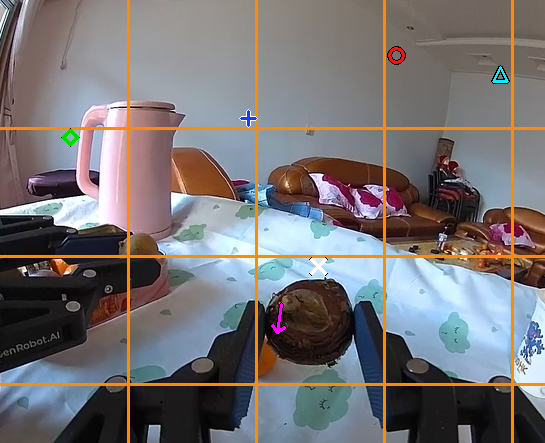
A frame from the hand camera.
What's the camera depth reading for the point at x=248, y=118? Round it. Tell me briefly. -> 2.7 m from the camera.
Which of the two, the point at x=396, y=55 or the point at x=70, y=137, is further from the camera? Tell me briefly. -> the point at x=396, y=55
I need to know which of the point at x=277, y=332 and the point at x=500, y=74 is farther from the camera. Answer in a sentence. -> The point at x=500, y=74 is more distant.
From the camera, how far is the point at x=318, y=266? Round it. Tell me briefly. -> Roughly 0.4 m.
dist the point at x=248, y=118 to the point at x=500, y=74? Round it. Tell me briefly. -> About 3.8 m apart.
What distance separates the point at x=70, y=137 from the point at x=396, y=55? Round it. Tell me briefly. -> Close to 3.8 m.
